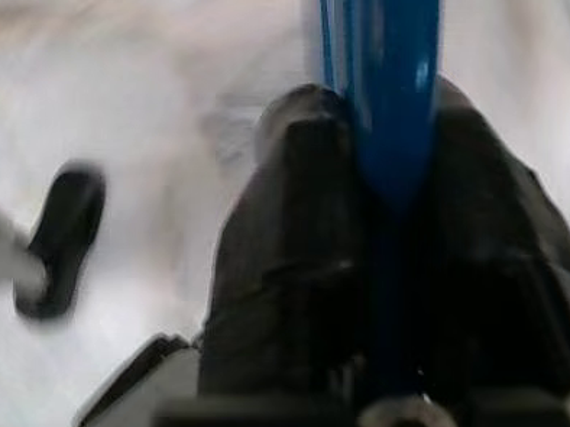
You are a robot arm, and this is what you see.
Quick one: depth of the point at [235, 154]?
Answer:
69.7 centimeters
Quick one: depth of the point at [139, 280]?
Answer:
69.8 centimeters
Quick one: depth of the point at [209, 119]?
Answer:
70.8 centimeters
